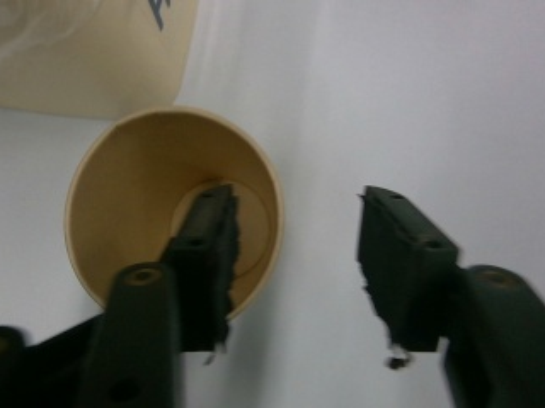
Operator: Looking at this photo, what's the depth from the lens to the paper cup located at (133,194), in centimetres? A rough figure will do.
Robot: It's roughly 15 centimeters from the lens.
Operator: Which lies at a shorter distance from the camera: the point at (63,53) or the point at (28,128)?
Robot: the point at (63,53)
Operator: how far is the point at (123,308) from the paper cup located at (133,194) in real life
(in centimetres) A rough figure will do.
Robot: Looks like 10 centimeters.
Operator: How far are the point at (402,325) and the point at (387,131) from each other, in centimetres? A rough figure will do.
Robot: roughly 14 centimeters
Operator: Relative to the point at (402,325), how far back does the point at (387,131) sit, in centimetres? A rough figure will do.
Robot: It's 12 centimeters farther away.
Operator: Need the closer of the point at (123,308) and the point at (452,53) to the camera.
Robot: It looks like the point at (123,308) is nearer.
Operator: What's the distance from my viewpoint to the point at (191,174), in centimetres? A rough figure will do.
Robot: Its depth is about 18 centimeters.
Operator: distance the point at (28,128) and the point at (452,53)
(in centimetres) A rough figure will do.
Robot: Best guess: 24 centimeters.
